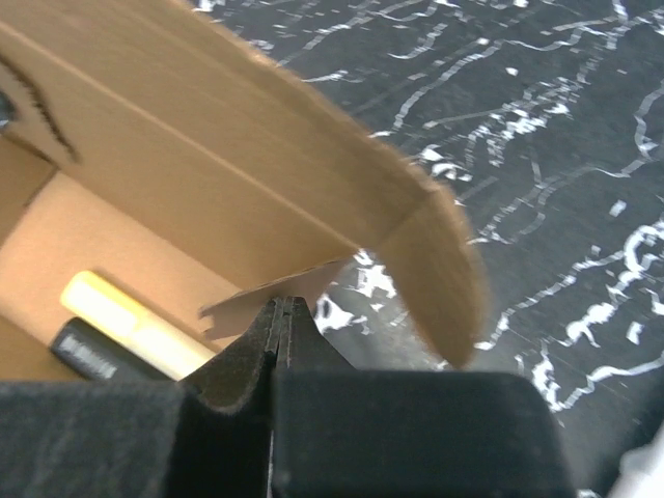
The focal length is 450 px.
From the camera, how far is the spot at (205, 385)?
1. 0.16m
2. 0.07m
2
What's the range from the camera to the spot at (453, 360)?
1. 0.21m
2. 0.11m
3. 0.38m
2
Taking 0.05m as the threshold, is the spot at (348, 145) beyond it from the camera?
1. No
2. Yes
2
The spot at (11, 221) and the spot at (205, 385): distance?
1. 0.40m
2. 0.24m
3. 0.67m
2
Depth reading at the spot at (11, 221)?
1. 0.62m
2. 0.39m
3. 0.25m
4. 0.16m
3
